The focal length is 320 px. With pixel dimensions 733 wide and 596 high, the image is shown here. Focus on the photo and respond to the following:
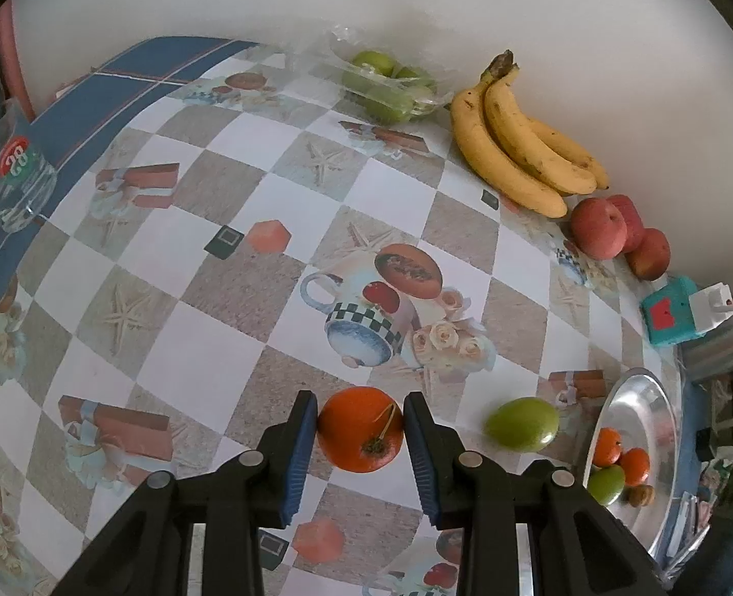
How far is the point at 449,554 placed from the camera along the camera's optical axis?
150 mm

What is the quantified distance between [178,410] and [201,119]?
0.255 metres

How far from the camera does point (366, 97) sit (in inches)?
10.75

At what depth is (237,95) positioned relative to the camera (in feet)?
0.861

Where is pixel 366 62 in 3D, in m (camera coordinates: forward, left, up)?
(0.296, -0.002, 0.279)

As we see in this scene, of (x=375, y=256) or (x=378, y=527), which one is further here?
(x=375, y=256)

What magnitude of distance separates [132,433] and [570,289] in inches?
14.82

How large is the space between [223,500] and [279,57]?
1.496 feet

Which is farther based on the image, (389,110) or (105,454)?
(389,110)

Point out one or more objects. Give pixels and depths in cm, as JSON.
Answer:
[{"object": "table", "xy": [208, 344], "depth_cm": 17.0}]

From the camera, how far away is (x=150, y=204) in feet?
0.636

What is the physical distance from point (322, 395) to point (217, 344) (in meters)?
0.070

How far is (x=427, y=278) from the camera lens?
8.88 inches

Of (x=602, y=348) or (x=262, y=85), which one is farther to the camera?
(x=262, y=85)

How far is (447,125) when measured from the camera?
1.064 ft

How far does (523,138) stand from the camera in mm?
249

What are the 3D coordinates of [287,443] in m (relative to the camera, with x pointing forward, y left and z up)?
(0.078, 0.022, -0.040)

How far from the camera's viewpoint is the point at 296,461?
2.92 inches
